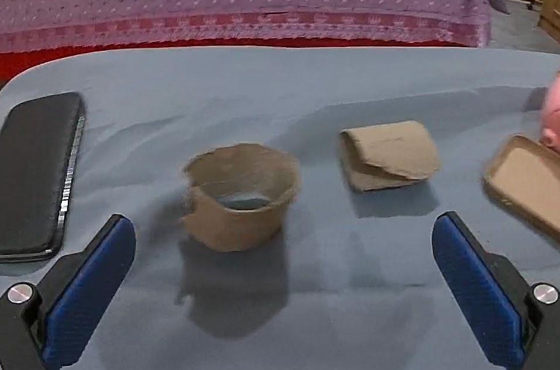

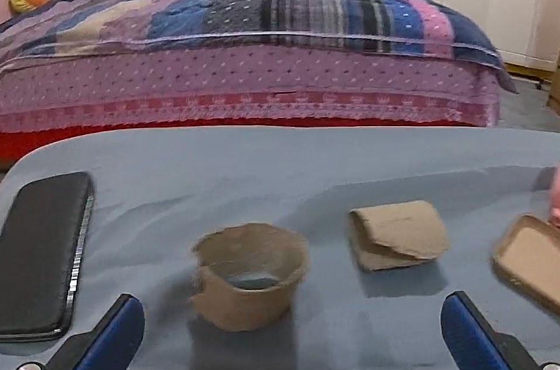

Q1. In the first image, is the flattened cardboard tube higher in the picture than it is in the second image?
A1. Yes

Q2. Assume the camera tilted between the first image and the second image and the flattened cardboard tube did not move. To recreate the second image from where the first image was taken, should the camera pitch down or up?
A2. Up

